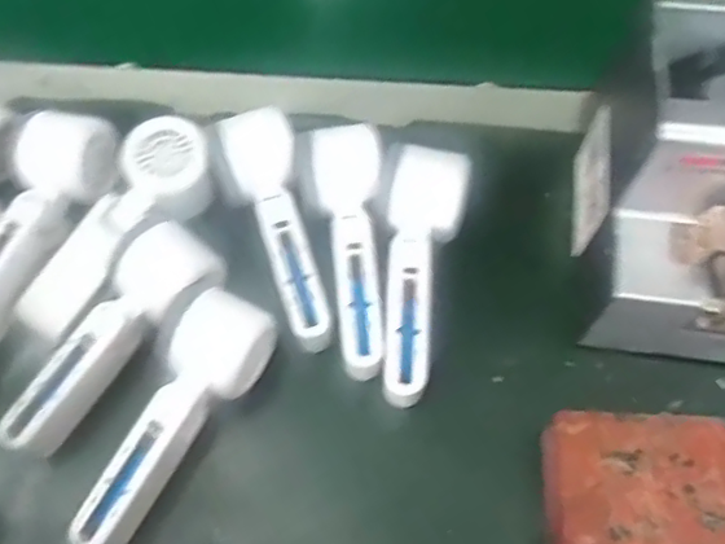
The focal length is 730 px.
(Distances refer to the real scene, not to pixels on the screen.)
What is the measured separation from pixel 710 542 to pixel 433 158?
0.268 metres

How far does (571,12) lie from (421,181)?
2.903ft

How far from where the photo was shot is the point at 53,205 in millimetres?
466

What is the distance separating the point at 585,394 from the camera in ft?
1.504

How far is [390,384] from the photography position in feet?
1.380

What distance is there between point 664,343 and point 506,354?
90 millimetres

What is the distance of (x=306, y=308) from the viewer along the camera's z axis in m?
0.438

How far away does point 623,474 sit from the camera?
39.1 cm

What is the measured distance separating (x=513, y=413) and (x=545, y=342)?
5.1 cm

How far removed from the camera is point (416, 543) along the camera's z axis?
420 mm

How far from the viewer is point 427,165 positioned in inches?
18.71

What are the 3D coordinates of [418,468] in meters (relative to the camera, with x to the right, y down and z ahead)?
(0.033, 0.120, 0.437)

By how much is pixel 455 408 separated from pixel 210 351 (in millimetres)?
154

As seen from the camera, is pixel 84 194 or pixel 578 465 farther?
pixel 84 194

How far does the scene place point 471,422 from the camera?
447mm

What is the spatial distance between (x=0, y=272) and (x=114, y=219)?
7.8cm

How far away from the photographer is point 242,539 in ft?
1.352

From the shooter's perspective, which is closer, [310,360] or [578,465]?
[578,465]

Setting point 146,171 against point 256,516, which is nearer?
point 256,516

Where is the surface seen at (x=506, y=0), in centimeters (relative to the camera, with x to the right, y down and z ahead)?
(23.8, -45.3, 128.3)

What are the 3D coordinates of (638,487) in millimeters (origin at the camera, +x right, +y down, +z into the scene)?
(145, 115, 388)
